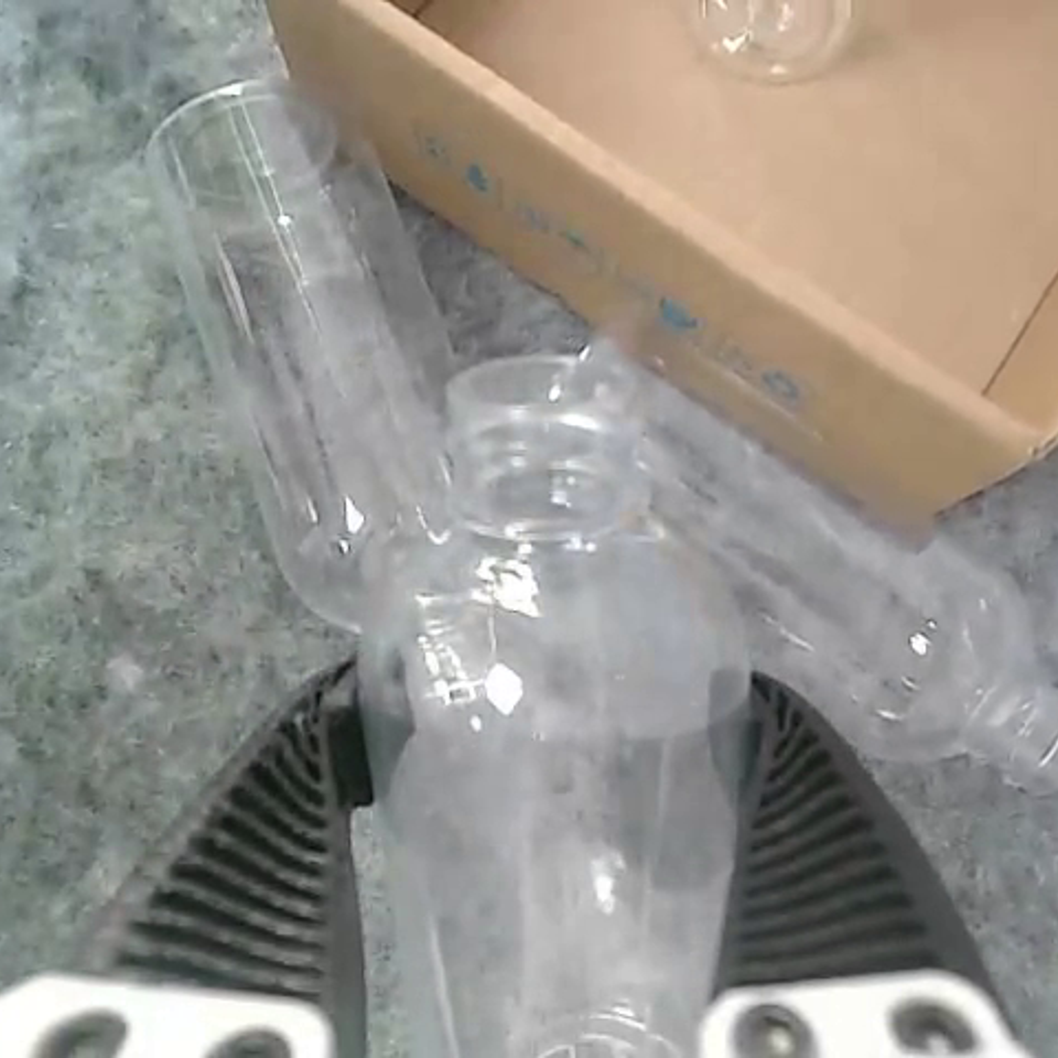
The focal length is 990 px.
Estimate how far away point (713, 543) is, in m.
0.203
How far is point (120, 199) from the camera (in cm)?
21.3
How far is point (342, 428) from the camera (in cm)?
20.1
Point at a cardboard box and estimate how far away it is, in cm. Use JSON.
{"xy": [895, 258], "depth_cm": 22.2}
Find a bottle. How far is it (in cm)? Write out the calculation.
Pixel: (763, 38)
Endpoints: (699, 40), (847, 40)
Span in the image = 847 - 699 = 148 px
Actual span ~ 3.5 cm
Depth = focal length * actual span / span in the image = 990 * 3.5 / 148 = 23.4 cm
